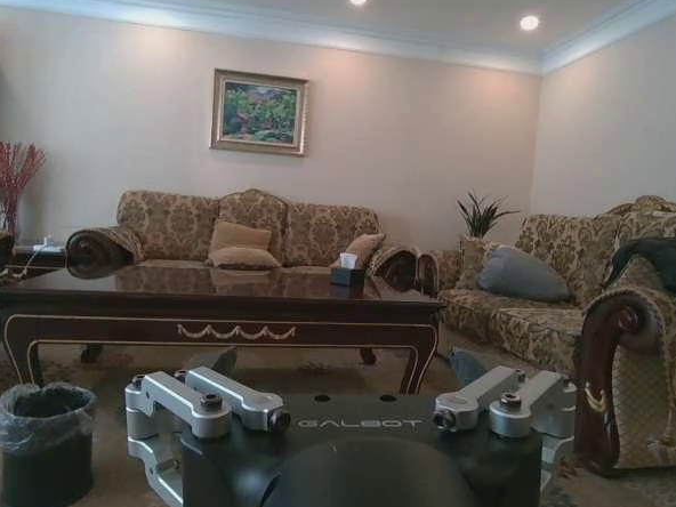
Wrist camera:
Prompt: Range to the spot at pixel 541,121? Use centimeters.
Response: 423.8

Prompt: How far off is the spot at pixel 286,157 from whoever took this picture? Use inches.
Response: 151.1

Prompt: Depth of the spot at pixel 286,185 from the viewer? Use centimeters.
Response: 385.5

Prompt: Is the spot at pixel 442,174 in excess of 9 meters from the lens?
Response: No

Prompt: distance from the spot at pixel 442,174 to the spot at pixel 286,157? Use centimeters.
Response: 143.6

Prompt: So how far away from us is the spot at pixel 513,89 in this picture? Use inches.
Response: 166.4

